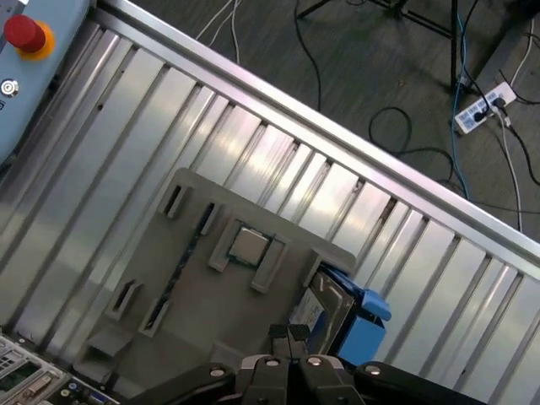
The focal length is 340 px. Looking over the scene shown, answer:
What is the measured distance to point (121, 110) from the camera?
35.1 cm

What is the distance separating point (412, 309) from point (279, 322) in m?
0.14

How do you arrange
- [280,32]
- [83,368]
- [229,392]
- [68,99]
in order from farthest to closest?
[280,32]
[68,99]
[83,368]
[229,392]

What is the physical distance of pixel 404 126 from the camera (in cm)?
120.2

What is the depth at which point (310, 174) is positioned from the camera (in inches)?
13.93

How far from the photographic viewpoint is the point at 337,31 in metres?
1.20

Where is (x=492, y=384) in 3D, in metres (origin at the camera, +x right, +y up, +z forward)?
(0.240, -0.190, 0.354)

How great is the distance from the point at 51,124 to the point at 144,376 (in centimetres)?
27.9

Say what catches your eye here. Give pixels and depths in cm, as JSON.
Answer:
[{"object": "flat silver blue-railed disk", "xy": [325, 301], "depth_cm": 24.2}]

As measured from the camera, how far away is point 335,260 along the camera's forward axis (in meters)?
0.33

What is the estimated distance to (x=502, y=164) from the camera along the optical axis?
1.22 metres

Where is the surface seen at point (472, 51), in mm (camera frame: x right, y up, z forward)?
(737, 555, 1190)

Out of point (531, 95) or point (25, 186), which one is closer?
point (25, 186)

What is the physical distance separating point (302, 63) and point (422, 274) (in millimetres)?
1030

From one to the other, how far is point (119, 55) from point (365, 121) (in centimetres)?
99.9

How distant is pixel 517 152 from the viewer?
121.9 cm

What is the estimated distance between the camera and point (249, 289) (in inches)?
13.37

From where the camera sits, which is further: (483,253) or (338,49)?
(338,49)
